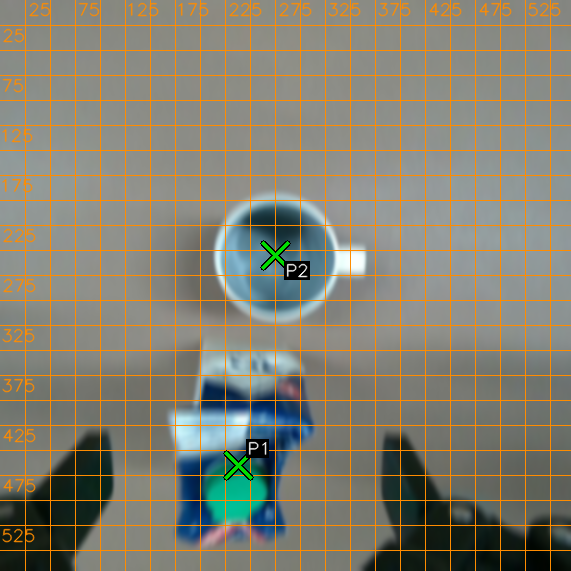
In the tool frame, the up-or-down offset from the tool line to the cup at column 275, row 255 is 7.2 cm up.
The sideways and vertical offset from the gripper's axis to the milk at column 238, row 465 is 0.7 cm left and 2.4 cm down.
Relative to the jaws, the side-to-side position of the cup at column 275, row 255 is 0.9 cm right.
